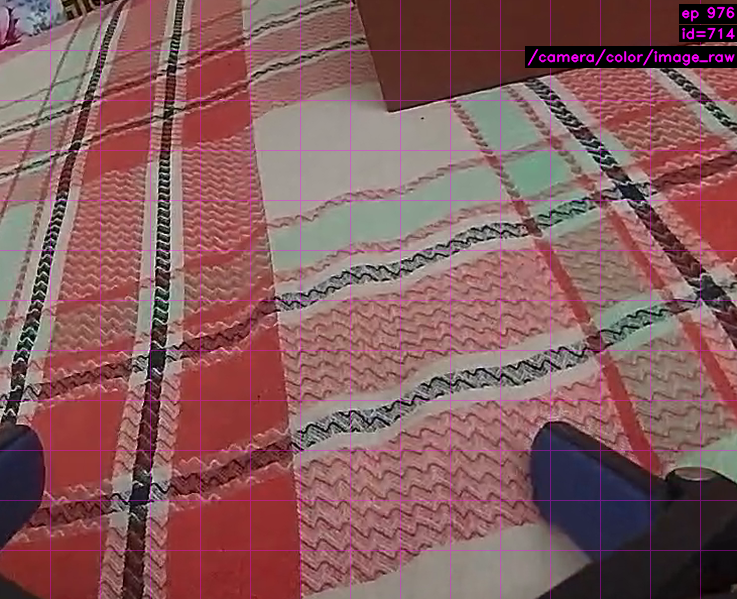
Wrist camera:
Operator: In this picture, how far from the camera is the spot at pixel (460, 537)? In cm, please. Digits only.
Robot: 14.6
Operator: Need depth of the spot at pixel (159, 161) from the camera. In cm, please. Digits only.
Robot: 30.7
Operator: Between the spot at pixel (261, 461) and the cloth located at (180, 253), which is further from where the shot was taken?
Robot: cloth located at (180, 253)
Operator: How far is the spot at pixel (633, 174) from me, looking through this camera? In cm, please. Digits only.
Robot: 22.2
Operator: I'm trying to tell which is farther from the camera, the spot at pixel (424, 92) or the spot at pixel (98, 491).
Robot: spot at pixel (424, 92)
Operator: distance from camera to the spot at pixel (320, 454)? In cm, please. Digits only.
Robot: 17.2
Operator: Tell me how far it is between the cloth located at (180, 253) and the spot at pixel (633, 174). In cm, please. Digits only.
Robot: 15.3
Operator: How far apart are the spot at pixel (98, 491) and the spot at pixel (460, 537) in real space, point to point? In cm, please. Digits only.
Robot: 9.6
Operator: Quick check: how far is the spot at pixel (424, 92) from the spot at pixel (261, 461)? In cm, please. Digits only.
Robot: 16.9
